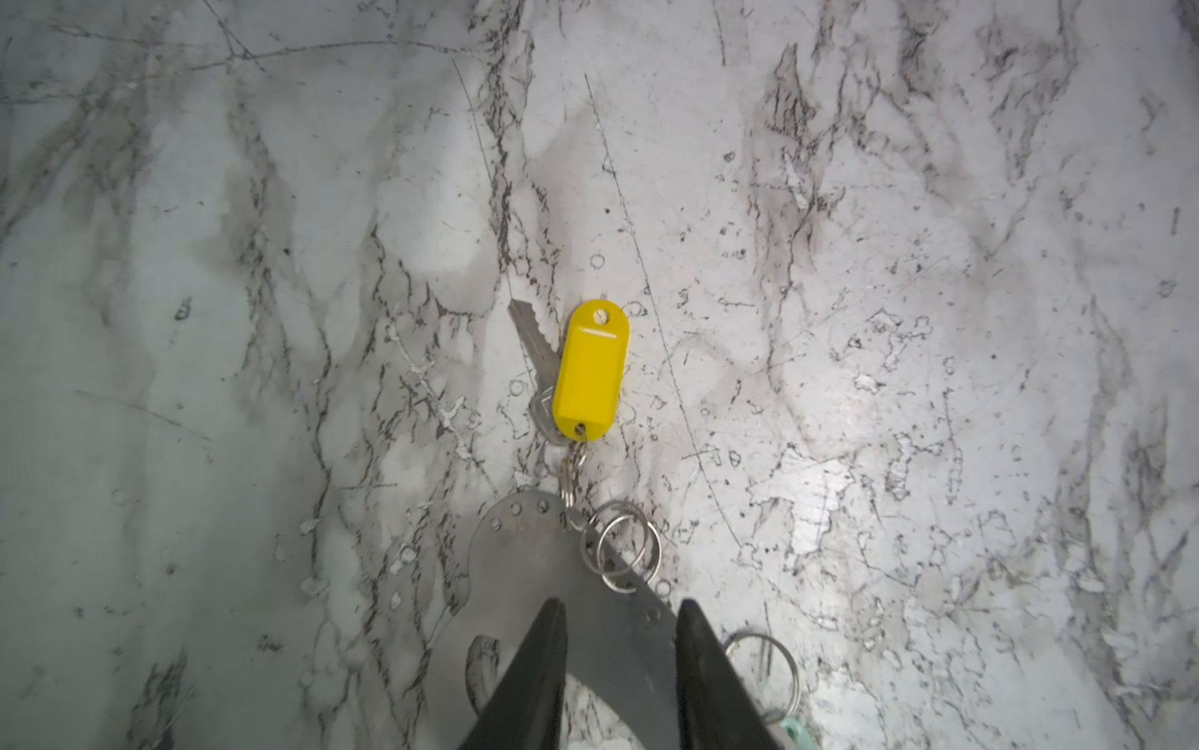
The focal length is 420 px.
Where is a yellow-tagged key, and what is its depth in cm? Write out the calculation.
Location: (589, 376)
Endpoints: (561, 364), (622, 376)
Span in pixels = sqrt((622 - 561)^2 + (376 - 364)^2) = 62 px
Actual span: about 2.1 cm
Distance from the camera = focal length * actual span / span in pixels = 420 * 2.1 / 62 = 14.2 cm
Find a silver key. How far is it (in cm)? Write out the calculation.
Location: (539, 350)
Endpoints: (528, 303), (556, 443)
Span in pixels = sqrt((556 - 528)^2 + (443 - 303)^2) = 143 px
Actual span: about 5.0 cm
Distance from the camera = focal length * actual span / span in pixels = 420 * 5.0 / 143 = 14.7 cm
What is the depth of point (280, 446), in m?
0.15
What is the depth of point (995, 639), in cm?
14.1
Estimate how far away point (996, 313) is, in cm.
15.7
